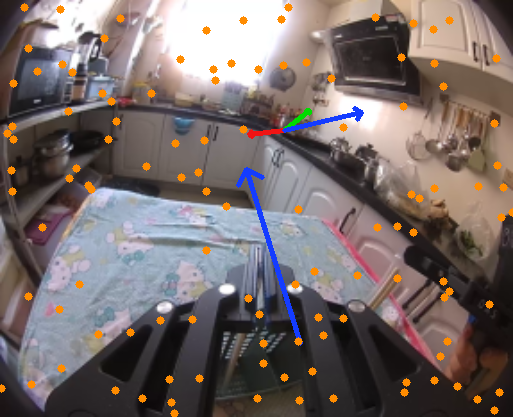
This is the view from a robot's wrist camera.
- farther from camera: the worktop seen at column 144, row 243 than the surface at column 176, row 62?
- No.
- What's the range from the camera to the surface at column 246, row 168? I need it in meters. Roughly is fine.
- Around 1.8 m.
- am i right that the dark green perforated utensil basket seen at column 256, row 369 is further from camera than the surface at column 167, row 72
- No.
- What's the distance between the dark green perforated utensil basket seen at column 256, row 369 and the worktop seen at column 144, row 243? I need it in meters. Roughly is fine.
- Around 0.3 m.
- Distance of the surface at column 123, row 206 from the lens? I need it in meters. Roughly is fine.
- Around 0.4 m.
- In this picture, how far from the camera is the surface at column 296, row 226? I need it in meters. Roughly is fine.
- Around 0.6 m.
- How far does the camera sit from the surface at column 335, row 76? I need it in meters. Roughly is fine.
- Around 1.4 m.
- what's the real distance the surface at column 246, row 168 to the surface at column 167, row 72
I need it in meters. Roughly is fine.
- Around 1.3 m.
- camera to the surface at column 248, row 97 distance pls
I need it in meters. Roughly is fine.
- Around 1.9 m.
